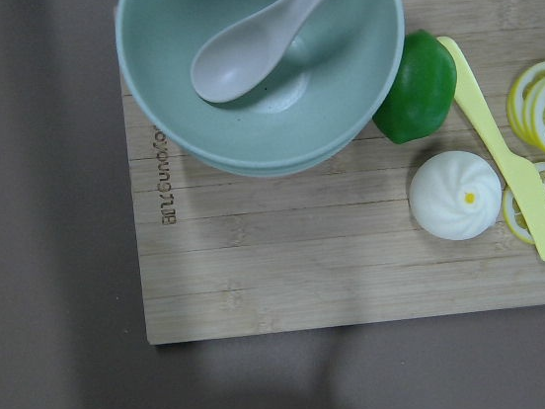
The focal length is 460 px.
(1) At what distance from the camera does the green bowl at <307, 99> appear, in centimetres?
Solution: 25.7 cm
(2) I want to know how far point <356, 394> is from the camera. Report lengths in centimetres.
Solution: 34.5 cm
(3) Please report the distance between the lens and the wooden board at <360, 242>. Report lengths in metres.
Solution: 0.323 m
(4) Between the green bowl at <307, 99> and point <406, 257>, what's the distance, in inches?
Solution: 5.5 in
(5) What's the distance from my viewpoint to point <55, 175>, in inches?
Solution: 13.3 in
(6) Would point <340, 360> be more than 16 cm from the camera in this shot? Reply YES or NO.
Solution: YES
